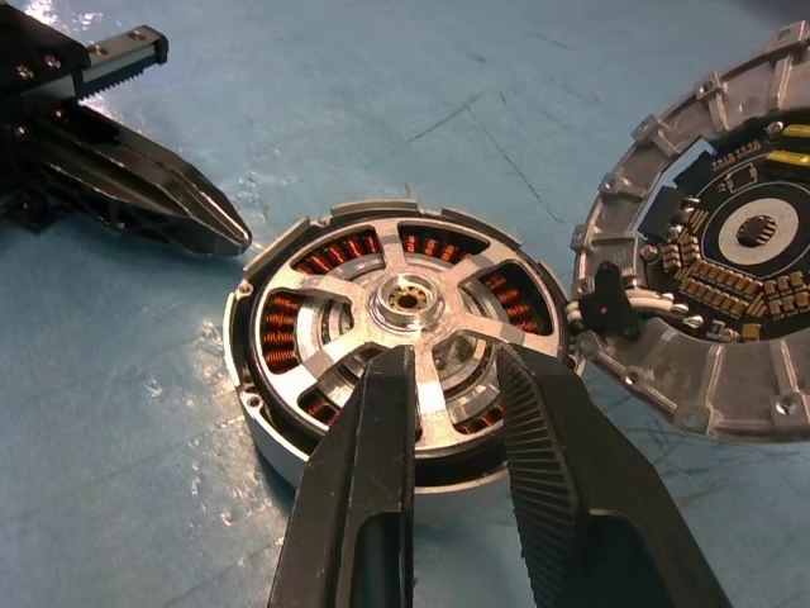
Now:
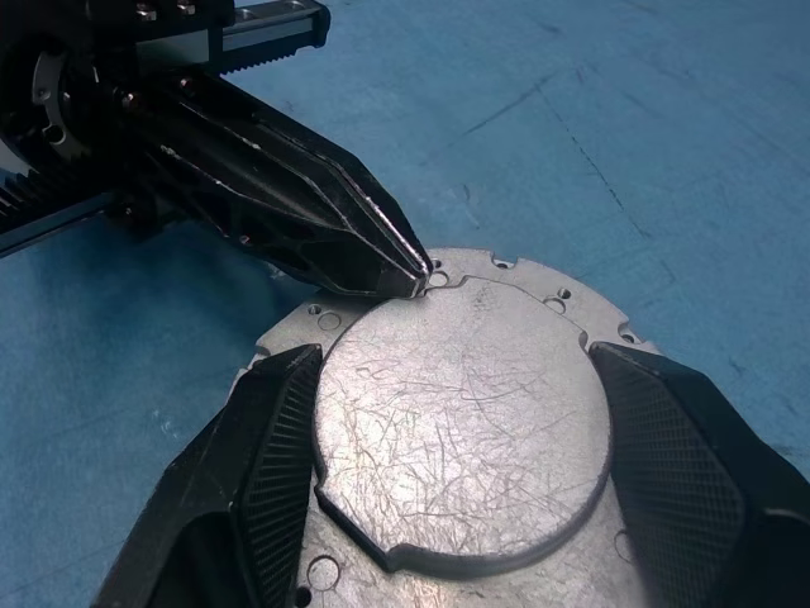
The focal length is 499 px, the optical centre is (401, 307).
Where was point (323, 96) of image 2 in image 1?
[279, 114]
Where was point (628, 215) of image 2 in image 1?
[545, 206]
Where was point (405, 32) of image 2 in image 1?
[351, 61]
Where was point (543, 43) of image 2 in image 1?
[471, 71]
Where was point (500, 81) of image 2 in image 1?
[435, 101]
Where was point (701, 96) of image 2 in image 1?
[605, 113]
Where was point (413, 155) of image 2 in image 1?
[360, 160]
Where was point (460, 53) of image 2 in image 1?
[399, 79]
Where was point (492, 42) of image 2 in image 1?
[428, 70]
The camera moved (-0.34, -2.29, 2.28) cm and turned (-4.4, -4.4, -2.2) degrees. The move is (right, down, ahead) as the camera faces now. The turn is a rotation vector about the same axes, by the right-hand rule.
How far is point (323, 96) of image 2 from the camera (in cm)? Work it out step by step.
In image 1: (279, 114)
Lens distortion: small
Corrected for the turn = (279, 114) rotated by (4.4, 4.4, 2.2) degrees = (324, 68)
Shift in y = 68 − 96 = -28 px
Pixels from centre = 68 − 307 = -239 px
Depth = (focal length × move down − pixels from centre × move ahead) ÷ shift = (499 × (-2.29) − (-239) × 2.28) ÷ (-28) = (-1142.71 − (-544.92)) ÷ (-28) = -597.79 ÷ (-28) = 21.3 cm
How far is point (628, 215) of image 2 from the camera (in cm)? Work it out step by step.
In image 1: (545, 206)
Lens distortion: small
Corrected for the turn = (545, 206) rotated by (4.4, 4.4, 2.2) degrees = (595, 169)
Shift in y = 169 − 215 = -46 px
Pixels from centre = 169 − 307 = -138 px
Depth = (focal length × move down − pixels from centre × move ahead) ÷ shift = (499 × (-2.29) − (-138) × 2.28) ÷ (-46) = (-1142.71 − (-314.64)) ÷ (-46) = -828.07 ÷ (-46) = 18.0 cm
